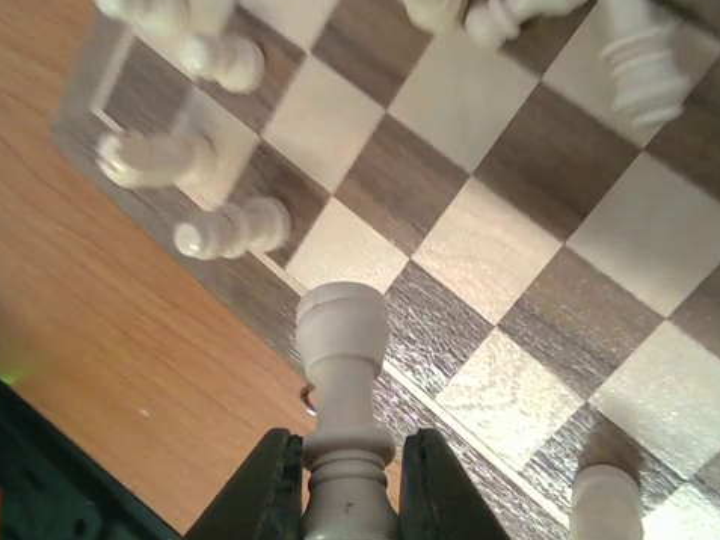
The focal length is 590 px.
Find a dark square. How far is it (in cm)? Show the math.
Position in the image: (400, 184)
Opposite edges: (360, 156), (439, 216)
Apparent span = sqrt((439 - 360)^2 + (216 - 156)^2) = 99 px
True span ≈ 2.9 cm
Distance = focal length * true span / apparent span = 590 * 2.9 / 99 = 17.3 cm
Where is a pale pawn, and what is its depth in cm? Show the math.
Position in the image: (230, 231)
Opposite edges: (226, 204), (237, 257)
Apparent span = sqrt((237 - 226)^2 + (257 - 204)^2) = 54 px
True span ≈ 1.5 cm
Distance = focal length * true span / apparent span = 590 * 1.5 / 54 = 16.4 cm
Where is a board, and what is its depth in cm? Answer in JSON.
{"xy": [598, 305], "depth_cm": 15.3}
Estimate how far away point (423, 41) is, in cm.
16.1
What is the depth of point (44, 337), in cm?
27.7
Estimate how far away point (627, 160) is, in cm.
14.5
